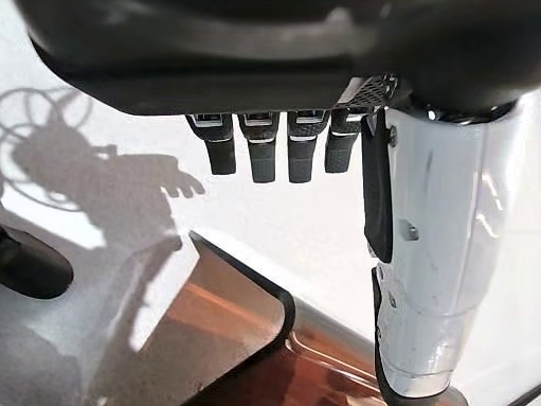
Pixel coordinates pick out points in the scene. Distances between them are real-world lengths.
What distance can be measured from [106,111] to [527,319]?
1358mm

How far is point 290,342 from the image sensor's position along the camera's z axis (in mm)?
236

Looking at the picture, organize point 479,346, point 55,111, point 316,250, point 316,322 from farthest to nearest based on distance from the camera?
1. point 479,346
2. point 316,250
3. point 55,111
4. point 316,322

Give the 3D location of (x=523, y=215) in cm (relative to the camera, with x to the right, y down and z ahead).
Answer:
(85.9, 4.3, 113.7)

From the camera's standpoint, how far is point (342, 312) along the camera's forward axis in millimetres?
722

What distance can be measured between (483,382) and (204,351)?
861 millimetres

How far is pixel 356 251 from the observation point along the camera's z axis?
0.75 meters

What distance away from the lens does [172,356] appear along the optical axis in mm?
547

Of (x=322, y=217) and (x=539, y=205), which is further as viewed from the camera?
(x=539, y=205)

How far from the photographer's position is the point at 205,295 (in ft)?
1.90

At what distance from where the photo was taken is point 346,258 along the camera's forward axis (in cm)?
73.3

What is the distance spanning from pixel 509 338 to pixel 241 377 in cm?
114.8

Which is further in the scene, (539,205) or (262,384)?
(539,205)

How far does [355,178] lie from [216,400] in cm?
57.2

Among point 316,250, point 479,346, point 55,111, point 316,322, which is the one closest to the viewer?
point 316,322

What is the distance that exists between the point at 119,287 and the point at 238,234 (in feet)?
0.68

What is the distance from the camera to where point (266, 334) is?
0.63 m

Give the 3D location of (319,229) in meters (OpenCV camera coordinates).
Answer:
(0.100, 0.054, 0.699)

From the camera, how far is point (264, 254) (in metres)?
0.64

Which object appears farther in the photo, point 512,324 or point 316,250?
point 512,324

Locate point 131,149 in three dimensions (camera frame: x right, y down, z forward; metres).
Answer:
(-0.213, -0.082, 0.533)

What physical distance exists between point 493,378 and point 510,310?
218 mm

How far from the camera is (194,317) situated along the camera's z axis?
1.860ft
